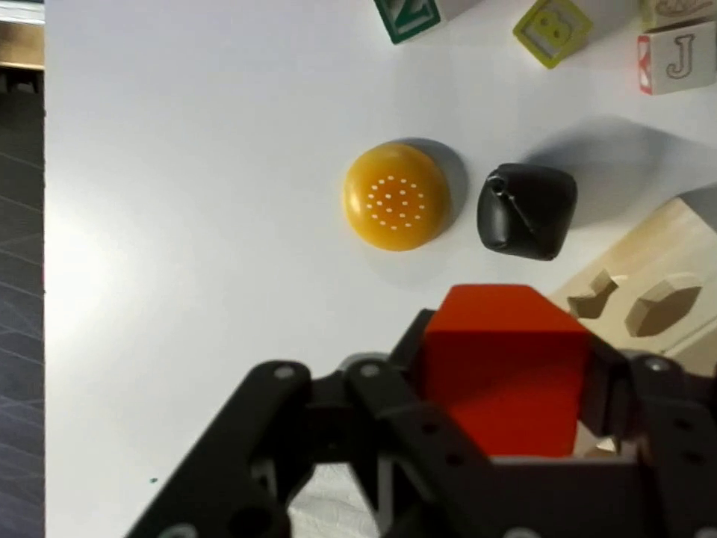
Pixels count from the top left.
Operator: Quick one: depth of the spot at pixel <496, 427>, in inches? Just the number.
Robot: 5.6
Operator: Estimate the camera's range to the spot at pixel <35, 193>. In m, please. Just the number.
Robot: 1.556
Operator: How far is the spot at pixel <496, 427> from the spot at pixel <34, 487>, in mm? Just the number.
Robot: 2474
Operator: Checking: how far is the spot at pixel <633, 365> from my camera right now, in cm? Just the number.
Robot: 12.6
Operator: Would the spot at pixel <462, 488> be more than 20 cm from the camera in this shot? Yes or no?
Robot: no
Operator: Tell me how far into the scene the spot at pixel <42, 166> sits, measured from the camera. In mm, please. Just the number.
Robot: 1515
